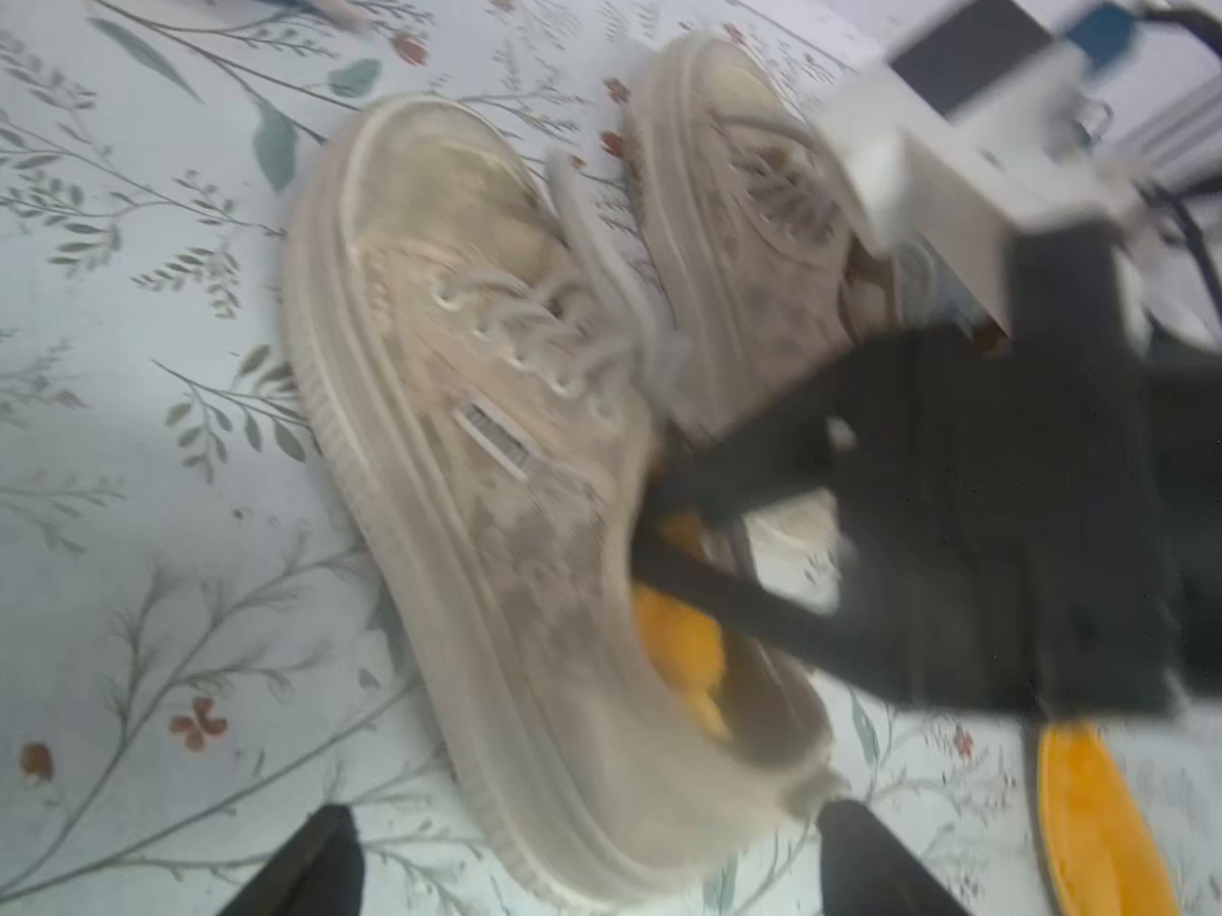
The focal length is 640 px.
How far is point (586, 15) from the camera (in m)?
0.348
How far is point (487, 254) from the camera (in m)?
0.211
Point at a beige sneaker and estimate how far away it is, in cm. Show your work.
Pixel: (461, 353)
Opposite edges: (378, 564), (654, 439)
Span in pixels = sqrt((654 - 378)**2 + (564 - 439)**2) = 303 px
Physical span ~ 8.3 cm
Depth = focal length * physical span / span in pixels = 640 * 8.3 / 303 = 17.5 cm
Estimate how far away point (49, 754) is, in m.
0.150
